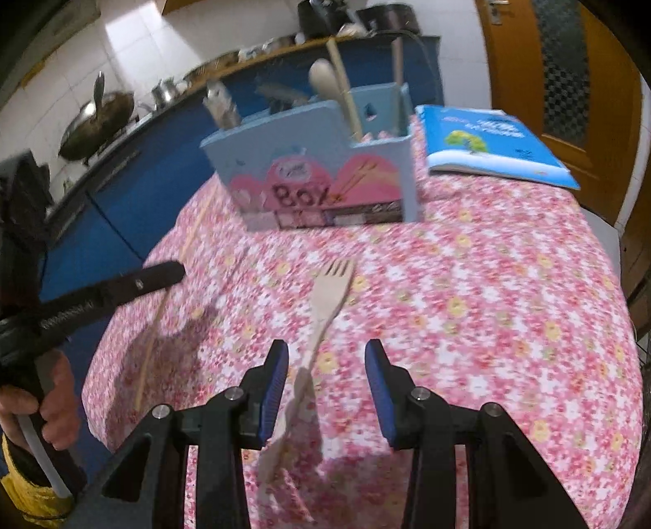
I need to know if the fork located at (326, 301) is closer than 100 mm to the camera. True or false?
False.
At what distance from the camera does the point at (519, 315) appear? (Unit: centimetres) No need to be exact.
12 cm.
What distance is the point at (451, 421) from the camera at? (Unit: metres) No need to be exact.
0.06 m.
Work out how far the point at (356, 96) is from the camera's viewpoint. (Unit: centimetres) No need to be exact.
19 cm.
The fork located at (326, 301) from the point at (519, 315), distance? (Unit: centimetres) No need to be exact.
13 cm.
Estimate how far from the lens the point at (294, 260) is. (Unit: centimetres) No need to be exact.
22 cm.
